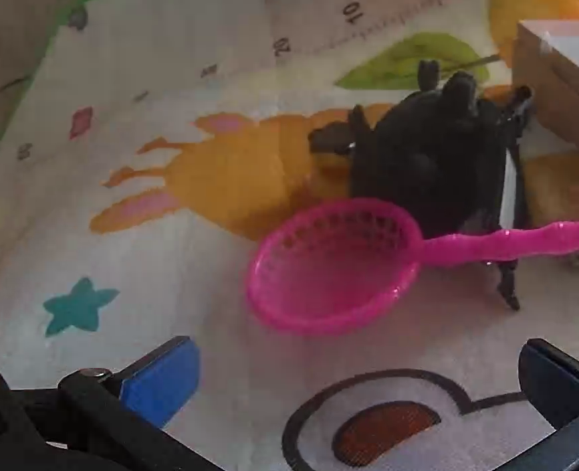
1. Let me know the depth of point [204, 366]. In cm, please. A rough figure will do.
22 centimetres
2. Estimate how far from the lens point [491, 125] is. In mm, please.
220 millimetres
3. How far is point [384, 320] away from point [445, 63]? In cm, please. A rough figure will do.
38 centimetres
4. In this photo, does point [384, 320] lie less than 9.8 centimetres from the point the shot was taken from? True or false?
false
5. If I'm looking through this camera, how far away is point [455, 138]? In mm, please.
230 millimetres
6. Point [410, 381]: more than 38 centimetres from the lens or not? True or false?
false
